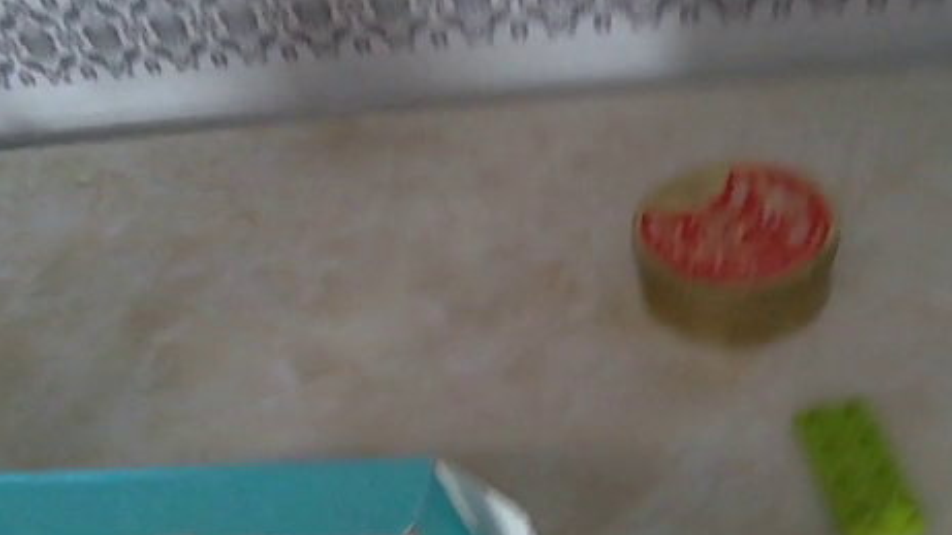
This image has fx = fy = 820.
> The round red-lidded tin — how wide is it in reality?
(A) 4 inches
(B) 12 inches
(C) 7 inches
(A)
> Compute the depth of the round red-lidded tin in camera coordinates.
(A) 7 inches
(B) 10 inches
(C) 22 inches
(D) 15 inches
(D)
